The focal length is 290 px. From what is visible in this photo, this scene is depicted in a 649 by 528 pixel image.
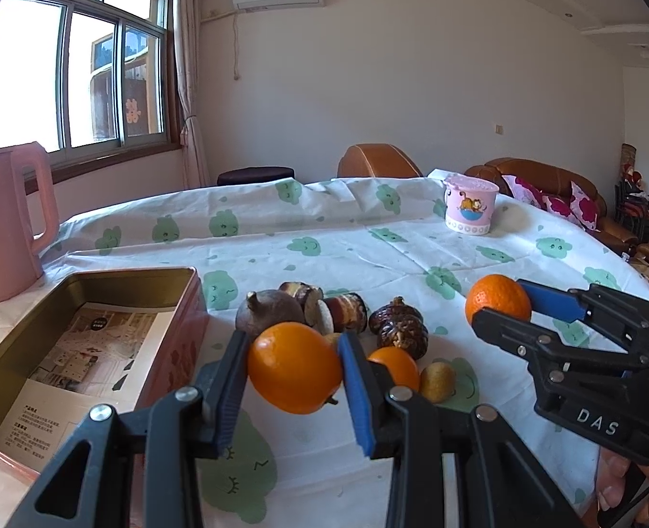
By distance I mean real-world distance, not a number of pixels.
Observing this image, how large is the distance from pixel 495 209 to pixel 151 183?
77.45 inches

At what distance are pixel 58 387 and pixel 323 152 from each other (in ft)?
8.299

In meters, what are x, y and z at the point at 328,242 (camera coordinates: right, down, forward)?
(0.005, -0.030, 0.406)

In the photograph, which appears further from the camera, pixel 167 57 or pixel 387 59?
pixel 387 59

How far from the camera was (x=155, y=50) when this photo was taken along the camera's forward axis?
5.055ft

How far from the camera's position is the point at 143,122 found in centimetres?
166.9

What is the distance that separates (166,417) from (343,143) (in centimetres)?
258.4

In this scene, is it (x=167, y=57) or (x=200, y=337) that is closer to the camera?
(x=200, y=337)

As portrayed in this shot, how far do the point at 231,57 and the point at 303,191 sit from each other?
2.410m

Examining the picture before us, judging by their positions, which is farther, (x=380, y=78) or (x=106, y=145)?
(x=380, y=78)

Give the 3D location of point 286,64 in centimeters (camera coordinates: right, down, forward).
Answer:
(-28.3, -171.6, 208.1)

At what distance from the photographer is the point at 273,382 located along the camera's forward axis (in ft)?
0.325

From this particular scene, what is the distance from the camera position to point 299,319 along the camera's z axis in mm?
203

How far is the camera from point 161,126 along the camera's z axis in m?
1.838

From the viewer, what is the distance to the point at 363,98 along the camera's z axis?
7.302ft

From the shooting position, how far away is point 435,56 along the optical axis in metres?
2.030

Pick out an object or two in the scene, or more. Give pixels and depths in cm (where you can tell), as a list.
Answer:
- stem [253, 302]: 18.1 cm
- sofa [541, 177]
- open pink tin [78, 349]: 17.7 cm
- pink kettle [1, 220]
- smooth orange [295, 368]: 10.0 cm
- pink cartoon cup [469, 213]: 43.9 cm

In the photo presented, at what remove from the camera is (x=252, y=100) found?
2198mm
